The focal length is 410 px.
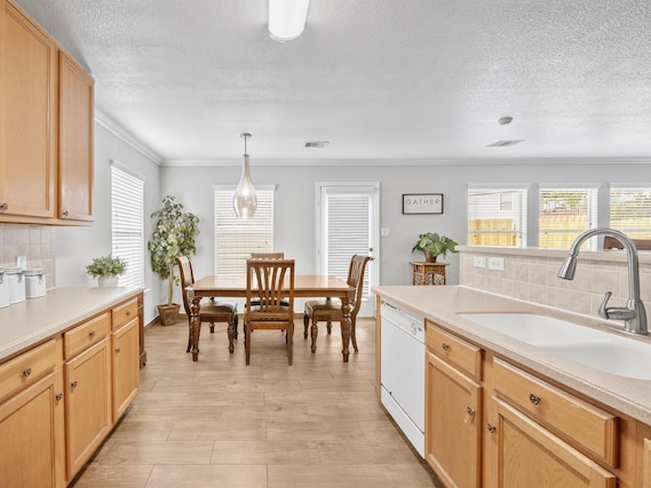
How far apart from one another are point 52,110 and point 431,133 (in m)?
3.51

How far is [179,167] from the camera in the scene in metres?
6.02

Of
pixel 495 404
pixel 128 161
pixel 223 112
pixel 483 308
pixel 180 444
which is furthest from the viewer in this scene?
pixel 128 161

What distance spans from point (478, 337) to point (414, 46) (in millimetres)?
1791

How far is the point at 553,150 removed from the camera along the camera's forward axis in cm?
536

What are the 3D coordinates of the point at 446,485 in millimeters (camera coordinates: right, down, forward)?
(512, 1016, 1715)

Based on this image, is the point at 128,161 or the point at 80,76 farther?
the point at 128,161

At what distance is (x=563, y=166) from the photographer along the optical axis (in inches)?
239

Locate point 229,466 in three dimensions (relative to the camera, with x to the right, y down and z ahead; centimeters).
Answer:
(-50, 116, 215)

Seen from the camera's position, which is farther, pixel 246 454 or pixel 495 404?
pixel 246 454

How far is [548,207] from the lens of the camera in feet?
20.1

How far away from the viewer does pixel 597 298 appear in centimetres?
167

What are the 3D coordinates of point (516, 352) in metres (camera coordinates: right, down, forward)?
(0.57, 0.32, 1.21)

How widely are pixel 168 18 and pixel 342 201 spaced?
13.7ft

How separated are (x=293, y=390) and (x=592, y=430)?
2.49 metres

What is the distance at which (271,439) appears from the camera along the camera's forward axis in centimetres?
242

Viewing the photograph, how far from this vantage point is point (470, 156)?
5.80 metres

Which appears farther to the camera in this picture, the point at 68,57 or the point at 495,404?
the point at 68,57

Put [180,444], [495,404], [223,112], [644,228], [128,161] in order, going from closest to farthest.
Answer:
[495,404], [180,444], [223,112], [128,161], [644,228]

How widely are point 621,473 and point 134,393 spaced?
2754 millimetres

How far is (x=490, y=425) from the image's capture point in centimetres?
139

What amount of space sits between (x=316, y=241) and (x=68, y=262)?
3366 millimetres

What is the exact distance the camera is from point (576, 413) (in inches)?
39.3
